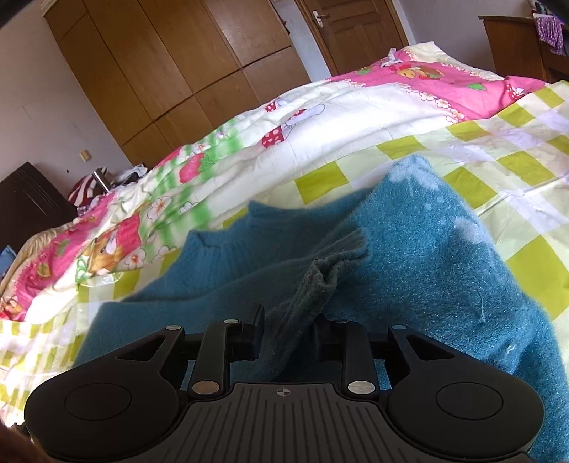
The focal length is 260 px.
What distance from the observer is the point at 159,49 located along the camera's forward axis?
140.2 cm

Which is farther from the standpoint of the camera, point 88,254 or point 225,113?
point 225,113

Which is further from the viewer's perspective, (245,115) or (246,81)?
(246,81)

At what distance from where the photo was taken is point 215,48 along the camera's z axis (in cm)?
146.4

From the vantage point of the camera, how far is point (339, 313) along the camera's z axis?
0.444ft

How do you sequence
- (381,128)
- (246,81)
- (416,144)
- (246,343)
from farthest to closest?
(246,81) → (381,128) → (416,144) → (246,343)

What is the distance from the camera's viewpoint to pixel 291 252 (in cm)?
22.6

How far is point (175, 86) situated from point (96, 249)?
170.3cm

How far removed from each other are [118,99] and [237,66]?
1.019m

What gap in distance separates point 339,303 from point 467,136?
281 mm

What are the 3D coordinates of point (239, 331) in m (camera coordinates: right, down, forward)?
(-0.017, 0.031, 0.094)

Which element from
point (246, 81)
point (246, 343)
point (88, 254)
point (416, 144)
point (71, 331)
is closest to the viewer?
point (246, 343)

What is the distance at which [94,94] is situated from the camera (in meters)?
1.524

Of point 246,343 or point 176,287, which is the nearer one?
point 246,343

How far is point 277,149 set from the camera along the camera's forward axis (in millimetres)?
364

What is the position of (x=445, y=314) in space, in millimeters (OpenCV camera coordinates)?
(83, 35, 116)

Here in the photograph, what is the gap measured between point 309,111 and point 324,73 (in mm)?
2194

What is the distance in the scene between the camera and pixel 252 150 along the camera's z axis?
0.428 metres

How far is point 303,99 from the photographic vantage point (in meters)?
0.609

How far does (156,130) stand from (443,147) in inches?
85.35

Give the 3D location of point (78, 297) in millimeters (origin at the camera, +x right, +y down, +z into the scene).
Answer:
(-348, 86, 342)

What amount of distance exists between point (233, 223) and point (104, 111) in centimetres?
227.3

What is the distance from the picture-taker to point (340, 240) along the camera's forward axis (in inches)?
6.87
